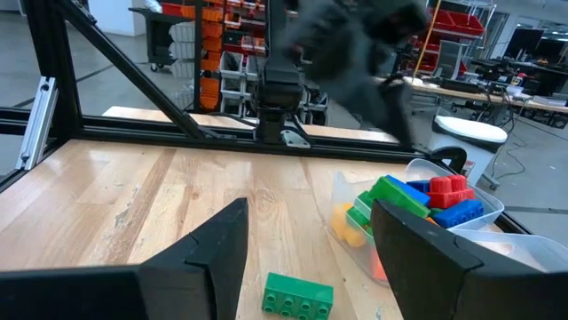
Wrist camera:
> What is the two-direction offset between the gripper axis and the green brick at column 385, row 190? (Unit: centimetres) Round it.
Right by 11 cm, then down by 10 cm
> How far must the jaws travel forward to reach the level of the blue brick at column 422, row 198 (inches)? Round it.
8 in
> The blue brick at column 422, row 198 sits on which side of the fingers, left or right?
Right
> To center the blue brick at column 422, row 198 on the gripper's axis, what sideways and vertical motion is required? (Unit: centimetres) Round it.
Right by 15 cm, then down by 10 cm
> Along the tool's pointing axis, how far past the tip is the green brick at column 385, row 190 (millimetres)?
215 mm
